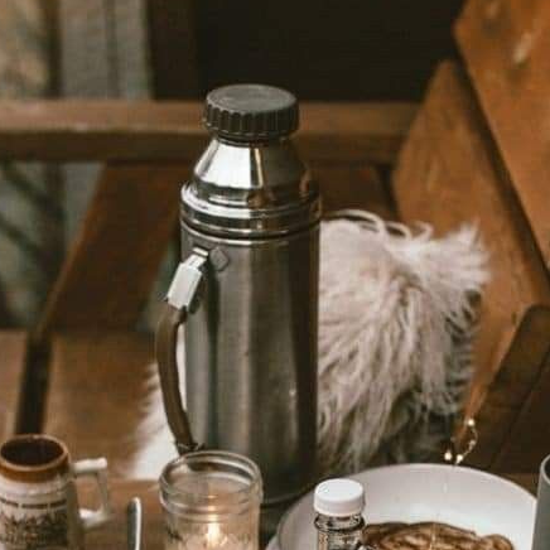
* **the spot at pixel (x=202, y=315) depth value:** 1.78 meters
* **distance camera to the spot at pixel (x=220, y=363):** 1.79 meters
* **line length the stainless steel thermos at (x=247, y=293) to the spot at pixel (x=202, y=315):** 0.04 meters
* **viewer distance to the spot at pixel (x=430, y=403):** 2.08 meters
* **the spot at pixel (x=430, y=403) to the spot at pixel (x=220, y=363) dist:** 0.35 meters
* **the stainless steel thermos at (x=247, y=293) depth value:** 1.75 meters
